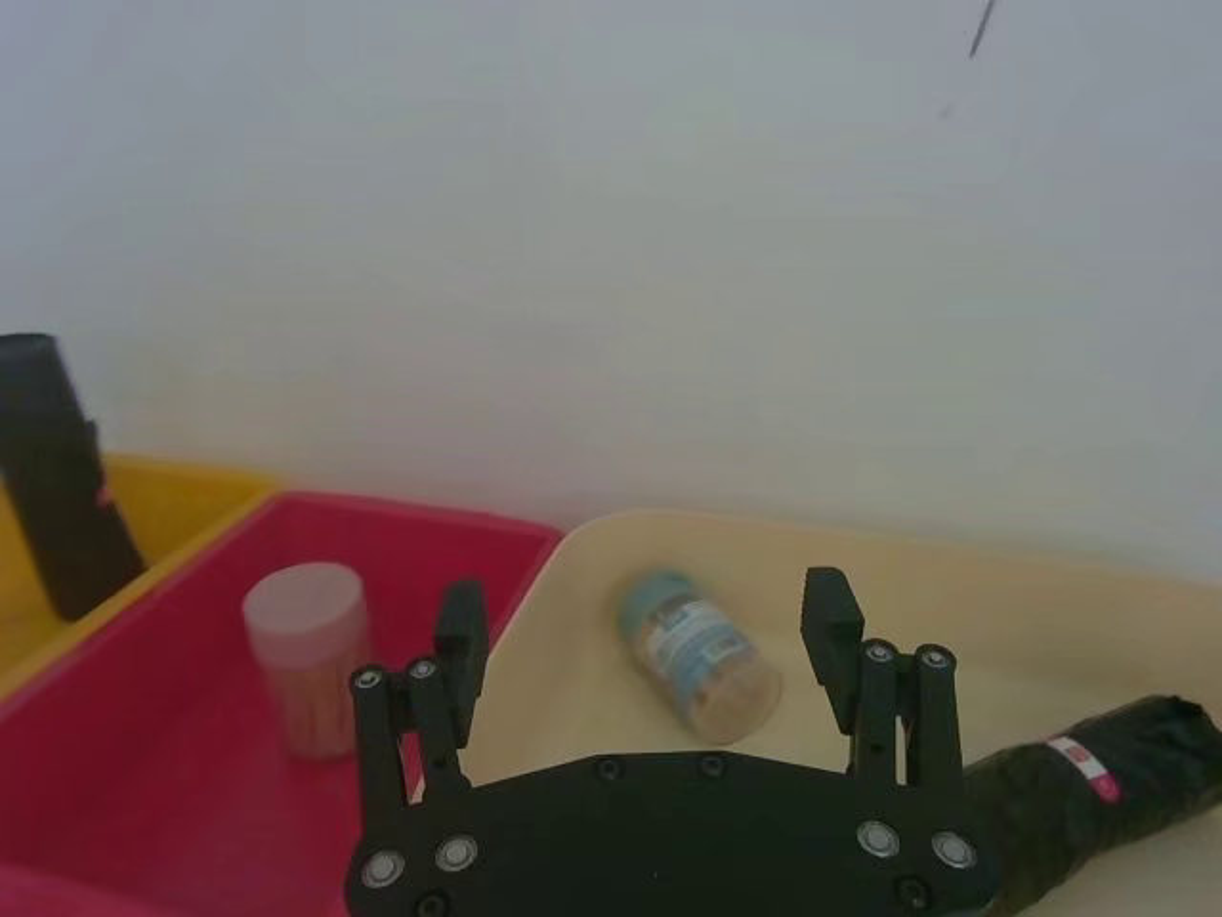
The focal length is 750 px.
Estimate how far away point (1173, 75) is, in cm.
28.8
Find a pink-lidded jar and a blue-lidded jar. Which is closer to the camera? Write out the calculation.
Pink-lidded jar: at (308, 619), depth ~ 31.5 cm
Blue-lidded jar: at (697, 658), depth ~ 36.2 cm
Depths: 31.5 < 36.2
Answer: pink-lidded jar
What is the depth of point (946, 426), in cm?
38.1
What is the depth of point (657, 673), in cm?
38.1
